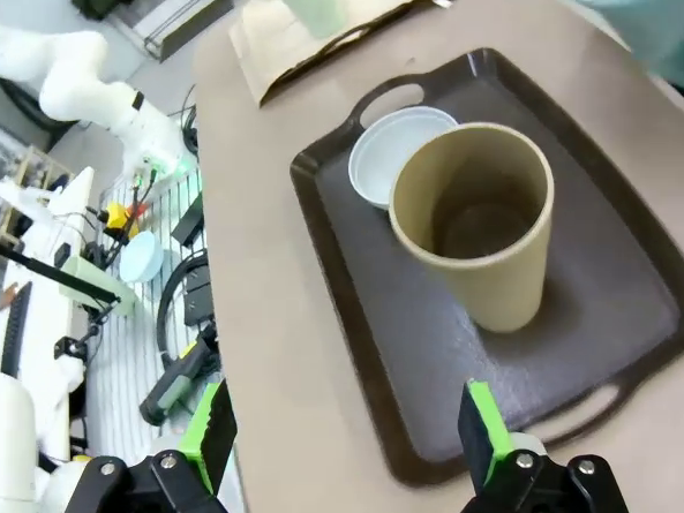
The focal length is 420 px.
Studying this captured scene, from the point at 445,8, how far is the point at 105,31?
4008mm

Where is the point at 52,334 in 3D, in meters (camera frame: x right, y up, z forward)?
(-0.698, -0.182, 0.829)

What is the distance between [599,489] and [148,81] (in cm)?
406.8

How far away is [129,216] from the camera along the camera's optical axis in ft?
2.877

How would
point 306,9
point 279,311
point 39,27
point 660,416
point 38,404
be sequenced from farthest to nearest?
1. point 39,27
2. point 38,404
3. point 306,9
4. point 279,311
5. point 660,416

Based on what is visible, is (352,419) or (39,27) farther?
(39,27)

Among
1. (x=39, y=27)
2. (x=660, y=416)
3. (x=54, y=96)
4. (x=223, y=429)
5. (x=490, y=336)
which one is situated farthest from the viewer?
(x=39, y=27)

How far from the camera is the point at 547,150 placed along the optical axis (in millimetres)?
368

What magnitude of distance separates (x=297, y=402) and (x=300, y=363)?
39 mm

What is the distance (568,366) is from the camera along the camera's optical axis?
0.284 metres

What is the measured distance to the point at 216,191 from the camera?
584mm

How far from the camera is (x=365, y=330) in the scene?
1.227ft

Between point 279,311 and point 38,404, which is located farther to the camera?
point 38,404

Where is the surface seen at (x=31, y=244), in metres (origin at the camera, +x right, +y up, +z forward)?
(-1.025, 0.049, 1.119)

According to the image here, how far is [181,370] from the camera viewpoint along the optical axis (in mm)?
607

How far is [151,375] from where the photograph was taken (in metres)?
0.700

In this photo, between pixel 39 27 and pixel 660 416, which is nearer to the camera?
pixel 660 416

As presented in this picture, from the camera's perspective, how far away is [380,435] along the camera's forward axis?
12.10 inches

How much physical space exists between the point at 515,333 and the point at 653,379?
4.82 inches

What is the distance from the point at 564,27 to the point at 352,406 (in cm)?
50.7

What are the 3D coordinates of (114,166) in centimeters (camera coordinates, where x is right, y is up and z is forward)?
(-172.5, 69.8, 282.3)

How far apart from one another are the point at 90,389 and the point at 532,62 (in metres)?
1.000

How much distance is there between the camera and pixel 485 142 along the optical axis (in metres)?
0.225
